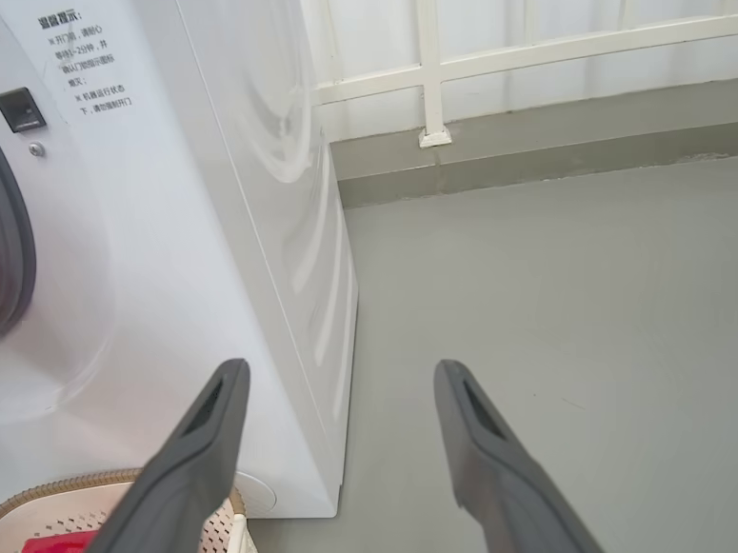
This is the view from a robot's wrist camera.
Query: Distance between the surface at (234, 240) and the surface at (626, 9) please
I need it in inches. No need to be exact. Tell me briefly.
Result: approx 48 inches
Query: Quick one: depth of the surface at (366, 49) in inches? No need to be exact. Tell me briefly.
Result: 48 inches, roughly.
Query: Is it the surface at (648, 344) or the surface at (347, 174) that's closer to the camera? Answer in a sentence.
Result: Pretty sure it's the surface at (648, 344).
